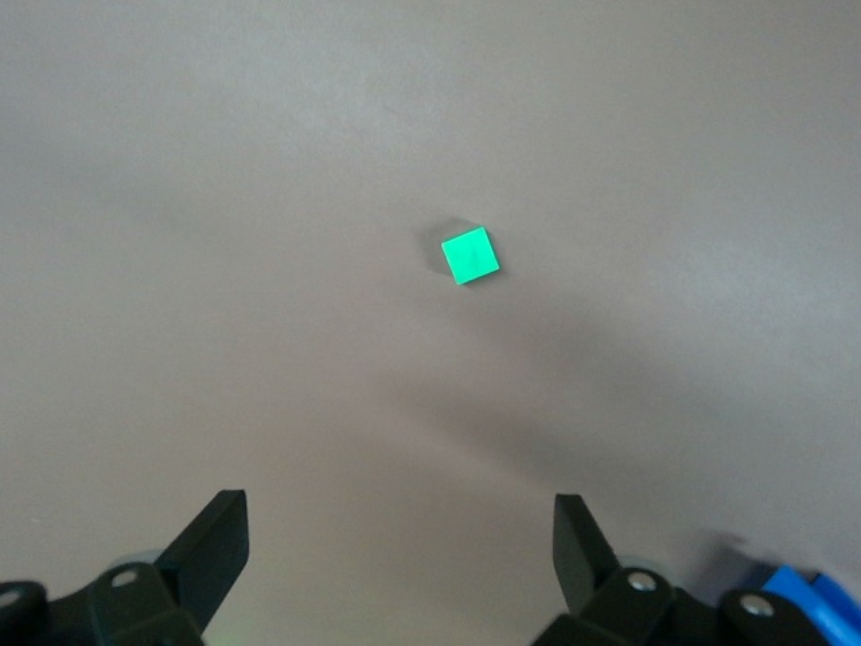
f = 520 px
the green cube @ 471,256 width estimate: 0.03 m
